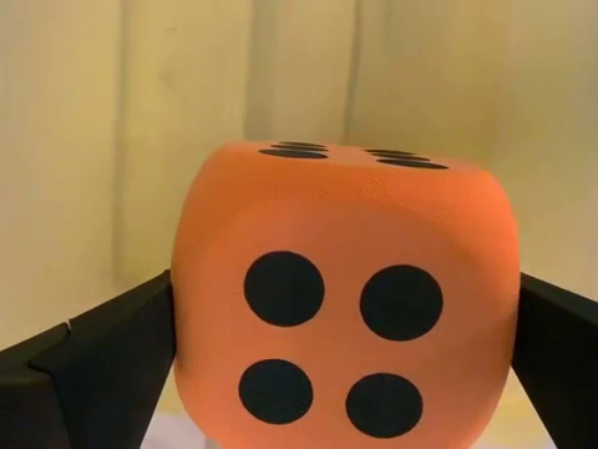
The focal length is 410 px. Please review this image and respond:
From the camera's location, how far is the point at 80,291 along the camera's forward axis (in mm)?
193

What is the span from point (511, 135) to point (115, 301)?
170 mm

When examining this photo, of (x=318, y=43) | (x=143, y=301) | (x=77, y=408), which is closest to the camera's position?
(x=77, y=408)

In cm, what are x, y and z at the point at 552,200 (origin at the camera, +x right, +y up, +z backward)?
(11.5, 1.1, -18.1)

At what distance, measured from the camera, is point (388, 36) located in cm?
17.3

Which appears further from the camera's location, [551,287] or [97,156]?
[97,156]

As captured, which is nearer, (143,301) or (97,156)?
(143,301)

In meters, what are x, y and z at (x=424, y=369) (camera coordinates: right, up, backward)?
(0.027, -0.031, -0.087)

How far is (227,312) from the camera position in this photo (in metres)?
0.087

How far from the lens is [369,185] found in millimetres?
82

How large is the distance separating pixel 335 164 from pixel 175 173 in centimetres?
11.7

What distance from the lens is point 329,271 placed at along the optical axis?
3.30 inches

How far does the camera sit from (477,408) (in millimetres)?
89

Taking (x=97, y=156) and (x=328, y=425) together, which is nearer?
(x=328, y=425)

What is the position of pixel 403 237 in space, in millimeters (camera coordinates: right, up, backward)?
(21, -3, -82)

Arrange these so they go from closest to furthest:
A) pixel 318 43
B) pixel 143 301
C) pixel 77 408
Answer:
1. pixel 77 408
2. pixel 143 301
3. pixel 318 43

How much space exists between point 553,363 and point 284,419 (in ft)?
0.192

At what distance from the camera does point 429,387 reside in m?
0.088

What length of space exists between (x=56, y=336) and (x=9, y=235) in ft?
0.499

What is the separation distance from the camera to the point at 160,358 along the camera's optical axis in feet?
0.299

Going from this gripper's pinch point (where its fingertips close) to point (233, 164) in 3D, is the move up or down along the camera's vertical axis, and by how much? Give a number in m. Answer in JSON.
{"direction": "up", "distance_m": 0.032}

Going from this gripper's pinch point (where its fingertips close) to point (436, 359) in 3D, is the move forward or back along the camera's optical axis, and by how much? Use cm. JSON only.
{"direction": "back", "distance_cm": 2.3}

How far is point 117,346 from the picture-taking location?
0.246ft

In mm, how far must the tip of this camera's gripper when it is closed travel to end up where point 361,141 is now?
91

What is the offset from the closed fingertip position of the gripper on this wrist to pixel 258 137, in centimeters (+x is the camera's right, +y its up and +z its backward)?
(-3.0, 5.7, -7.1)

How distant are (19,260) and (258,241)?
0.164 metres
